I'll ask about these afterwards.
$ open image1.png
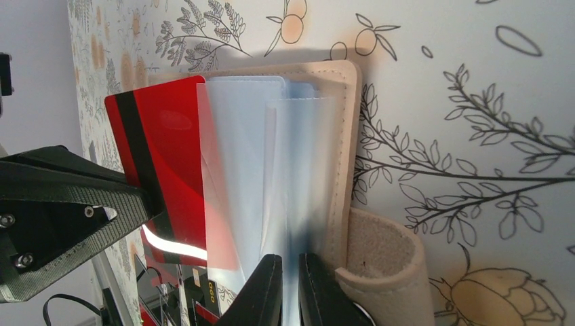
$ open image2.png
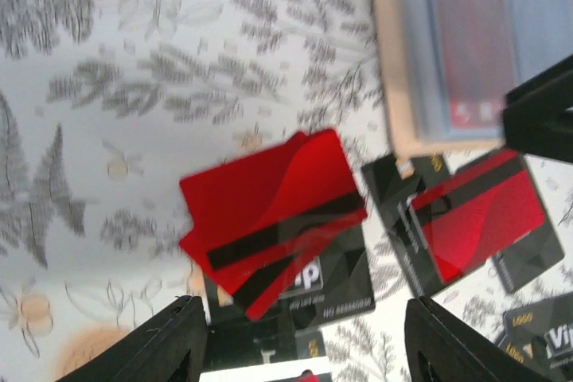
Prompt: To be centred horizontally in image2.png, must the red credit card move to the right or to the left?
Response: left

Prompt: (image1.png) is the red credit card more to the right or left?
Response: left

